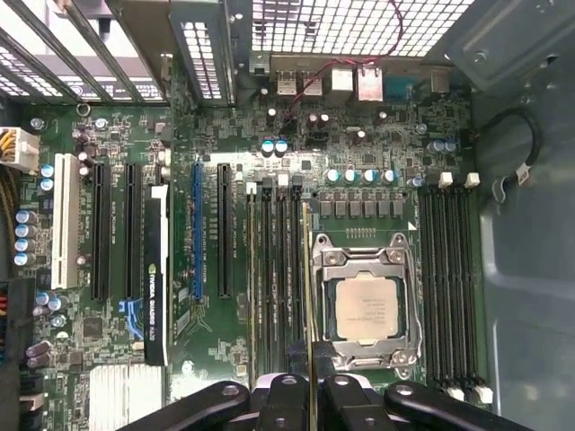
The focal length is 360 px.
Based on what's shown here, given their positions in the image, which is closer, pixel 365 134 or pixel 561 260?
pixel 561 260

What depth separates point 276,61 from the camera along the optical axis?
0.747 feet

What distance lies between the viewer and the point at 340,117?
0.855ft

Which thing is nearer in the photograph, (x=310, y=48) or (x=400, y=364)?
(x=310, y=48)

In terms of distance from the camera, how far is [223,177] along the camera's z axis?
9.59 inches

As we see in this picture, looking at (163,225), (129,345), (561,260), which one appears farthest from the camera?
(129,345)

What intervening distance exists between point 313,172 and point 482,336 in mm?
171

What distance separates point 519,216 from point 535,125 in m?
0.059

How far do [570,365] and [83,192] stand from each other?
0.311m

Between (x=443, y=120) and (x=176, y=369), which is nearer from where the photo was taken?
(x=176, y=369)

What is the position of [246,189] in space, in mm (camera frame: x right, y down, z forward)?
(-26, -21, 232)

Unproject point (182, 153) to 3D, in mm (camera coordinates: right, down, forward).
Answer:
(-56, -37, 194)

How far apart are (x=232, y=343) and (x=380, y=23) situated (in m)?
0.215

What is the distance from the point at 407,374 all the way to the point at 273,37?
0.237m

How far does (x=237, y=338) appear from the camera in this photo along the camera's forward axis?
24.1 centimetres

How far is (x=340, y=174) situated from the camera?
257 millimetres

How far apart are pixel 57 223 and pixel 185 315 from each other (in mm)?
104

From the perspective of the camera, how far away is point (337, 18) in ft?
0.615

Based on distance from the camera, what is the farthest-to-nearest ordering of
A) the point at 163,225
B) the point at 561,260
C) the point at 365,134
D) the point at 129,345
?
the point at 365,134
the point at 129,345
the point at 561,260
the point at 163,225

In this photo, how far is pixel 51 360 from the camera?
22.8cm

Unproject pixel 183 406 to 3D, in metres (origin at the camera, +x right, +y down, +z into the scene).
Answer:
(-0.028, 0.051, 0.097)

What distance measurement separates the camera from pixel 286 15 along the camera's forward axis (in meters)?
0.184

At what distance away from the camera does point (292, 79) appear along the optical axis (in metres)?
0.242
